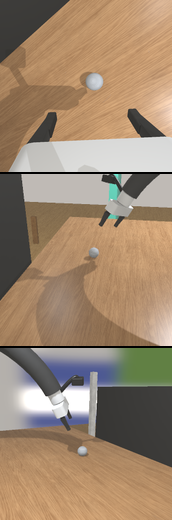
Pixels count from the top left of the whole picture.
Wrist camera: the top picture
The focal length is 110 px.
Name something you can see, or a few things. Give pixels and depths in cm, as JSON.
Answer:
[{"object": "ball", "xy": [94, 81], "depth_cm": 23.9}]

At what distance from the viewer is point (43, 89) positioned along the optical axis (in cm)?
31.4

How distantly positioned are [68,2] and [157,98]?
32.2cm

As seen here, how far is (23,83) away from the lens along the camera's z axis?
33.2 centimetres

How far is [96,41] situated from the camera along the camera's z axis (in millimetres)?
281

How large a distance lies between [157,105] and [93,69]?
6.25 inches

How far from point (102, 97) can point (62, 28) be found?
0.212 meters

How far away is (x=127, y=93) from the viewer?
259 millimetres

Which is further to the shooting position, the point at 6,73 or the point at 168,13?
the point at 6,73

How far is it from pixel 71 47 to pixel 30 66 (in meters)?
0.135

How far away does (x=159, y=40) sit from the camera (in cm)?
24.7

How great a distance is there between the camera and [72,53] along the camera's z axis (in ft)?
0.973

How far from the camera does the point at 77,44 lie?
0.964ft

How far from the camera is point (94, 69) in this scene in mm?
280

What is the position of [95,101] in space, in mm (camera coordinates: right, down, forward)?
(23, 37, 277)

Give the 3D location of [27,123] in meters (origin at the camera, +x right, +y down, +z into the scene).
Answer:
(-0.167, 0.107, 0.323)

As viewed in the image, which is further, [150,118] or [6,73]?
[6,73]
